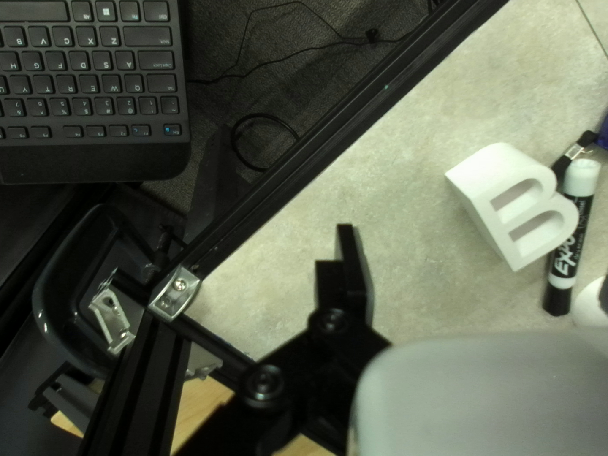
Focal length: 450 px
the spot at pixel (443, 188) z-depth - 29.7 cm.
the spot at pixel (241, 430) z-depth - 9.0 cm.
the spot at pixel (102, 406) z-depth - 22.4 cm.
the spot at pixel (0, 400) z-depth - 59.5 cm.
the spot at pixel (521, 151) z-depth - 27.3 cm.
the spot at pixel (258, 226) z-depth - 29.7 cm.
